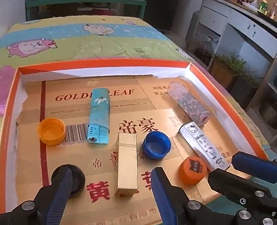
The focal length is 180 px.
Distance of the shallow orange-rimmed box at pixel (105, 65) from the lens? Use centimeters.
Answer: roughly 26.5 centimeters
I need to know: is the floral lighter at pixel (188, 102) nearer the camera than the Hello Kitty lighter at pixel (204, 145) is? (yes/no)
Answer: no
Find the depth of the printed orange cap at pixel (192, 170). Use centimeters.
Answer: roughly 17.4 centimeters
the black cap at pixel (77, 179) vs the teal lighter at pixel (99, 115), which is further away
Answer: the teal lighter
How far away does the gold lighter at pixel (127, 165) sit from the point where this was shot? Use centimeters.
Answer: roughly 15.5 centimeters
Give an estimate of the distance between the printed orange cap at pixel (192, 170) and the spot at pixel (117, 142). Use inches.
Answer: roughly 3.4 inches
